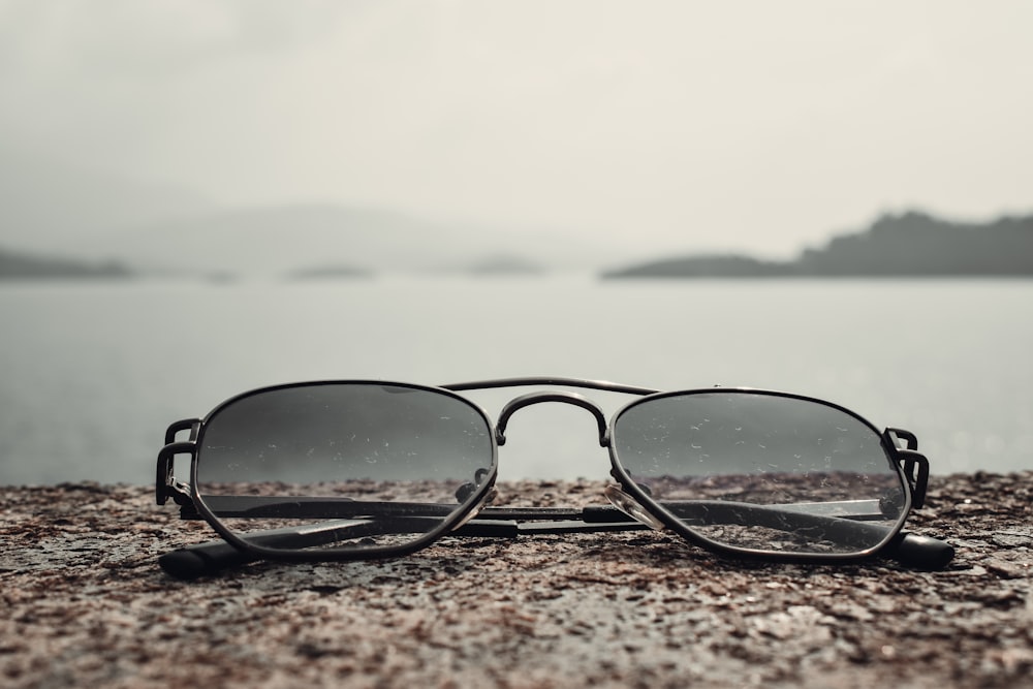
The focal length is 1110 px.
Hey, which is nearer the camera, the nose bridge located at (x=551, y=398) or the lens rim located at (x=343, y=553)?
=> Closer: the lens rim
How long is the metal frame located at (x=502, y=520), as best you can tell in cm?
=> It measures roughly 13.5 cm.
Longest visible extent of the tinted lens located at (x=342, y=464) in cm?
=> Best guess, 5.6 cm.
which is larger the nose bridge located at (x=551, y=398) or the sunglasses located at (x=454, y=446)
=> The sunglasses is physically larger.
